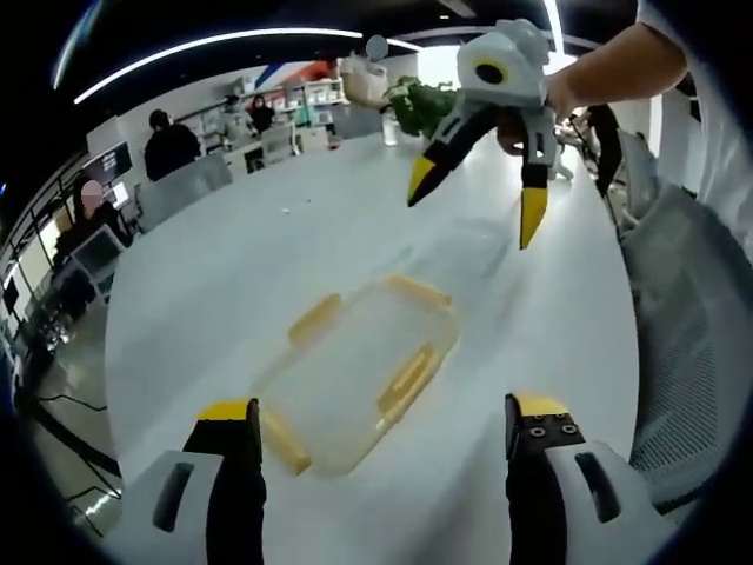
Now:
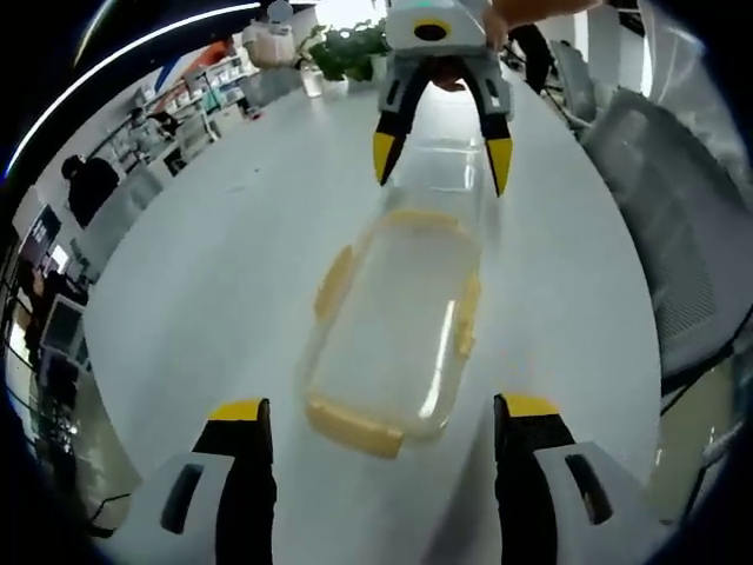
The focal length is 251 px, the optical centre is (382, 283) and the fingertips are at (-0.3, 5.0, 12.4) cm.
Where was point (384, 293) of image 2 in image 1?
[351, 342]
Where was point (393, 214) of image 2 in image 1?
[394, 277]
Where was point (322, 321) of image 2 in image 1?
[293, 348]
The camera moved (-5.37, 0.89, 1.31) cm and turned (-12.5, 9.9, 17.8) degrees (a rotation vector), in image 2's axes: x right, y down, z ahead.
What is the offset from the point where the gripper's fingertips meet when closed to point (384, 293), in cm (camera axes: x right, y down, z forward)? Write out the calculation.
Match in image 1: (351, 342)
Lens distortion: small
Without the rotation = (351, 342) rotated by (12.5, -9.9, -17.8) degrees = (319, 301)
Shift in x = 319 - 384 = -65 px
Pixels from centre = 319 - 382 = -63 px
Depth = (focal length * move right - pixels from centre * move ahead) / shift = (251 * (-5.37) - (-63) * 1.31) / (-65) = (-1347.87 - (-82.53)) / (-65) = -1265.34 / (-65) = 19.5 cm
Right of the camera = (x - centre x) * depth / focal length = (384 - 382) * 19.5 / 251 = 0.2 cm
Down from the camera = (y - centre y) * depth / focal length = (293 - 283) * 19.5 / 251 = 0.8 cm
Offset = (right, down, depth) - fingertips = (0.2, 0.8, 19.5) - (-0.3, 5.0, 12.4) = (0.5, -4.2, 7.1) cm
Between the fingers? no
